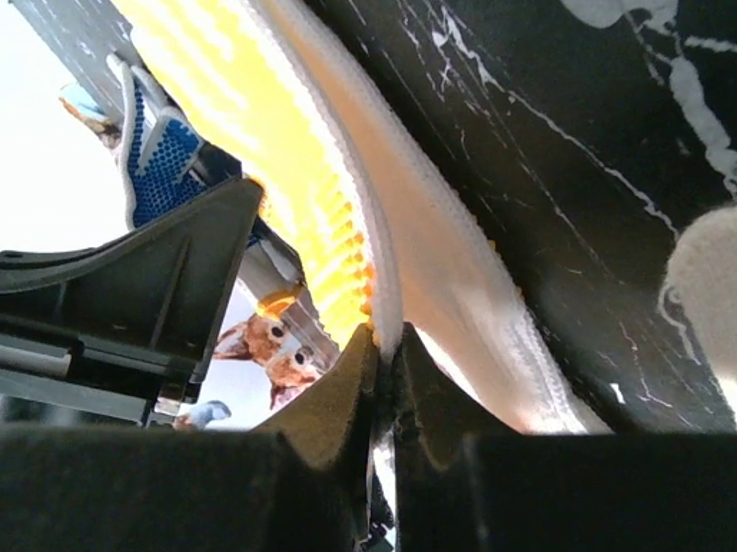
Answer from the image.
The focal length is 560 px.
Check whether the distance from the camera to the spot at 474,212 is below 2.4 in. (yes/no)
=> no
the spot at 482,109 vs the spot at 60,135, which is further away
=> the spot at 60,135
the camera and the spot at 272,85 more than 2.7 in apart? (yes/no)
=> yes
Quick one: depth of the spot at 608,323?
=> 4.8 in
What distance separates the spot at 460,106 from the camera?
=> 4.4 in
